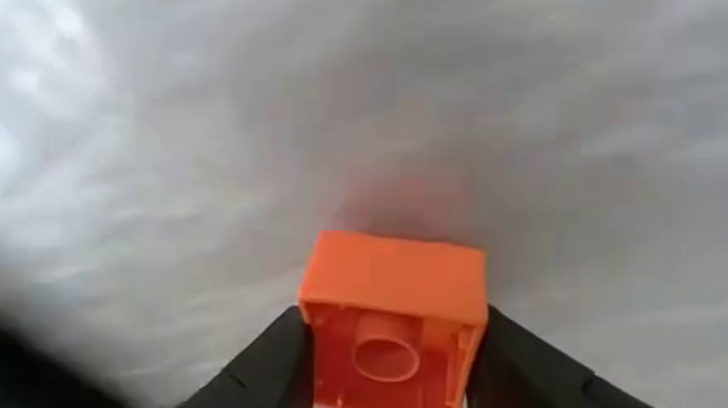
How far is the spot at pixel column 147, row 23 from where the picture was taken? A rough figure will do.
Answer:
About 9 centimeters from the camera.
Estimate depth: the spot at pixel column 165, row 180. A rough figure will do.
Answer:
10 centimeters.
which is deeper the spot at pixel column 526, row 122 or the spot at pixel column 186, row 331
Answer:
The spot at pixel column 186, row 331, by depth.
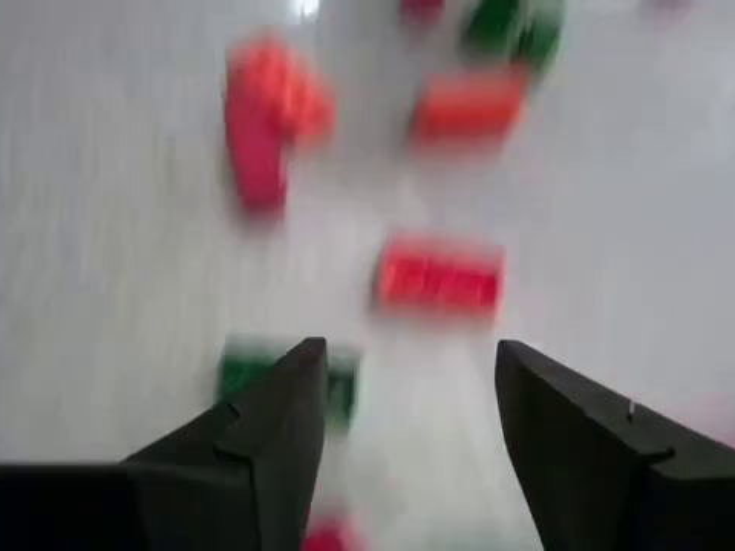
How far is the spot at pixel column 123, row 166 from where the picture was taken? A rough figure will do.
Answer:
About 28 centimeters from the camera.
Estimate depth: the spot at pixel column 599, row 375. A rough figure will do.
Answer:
27 centimeters.
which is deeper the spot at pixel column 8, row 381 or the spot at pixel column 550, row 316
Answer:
The spot at pixel column 550, row 316, by depth.
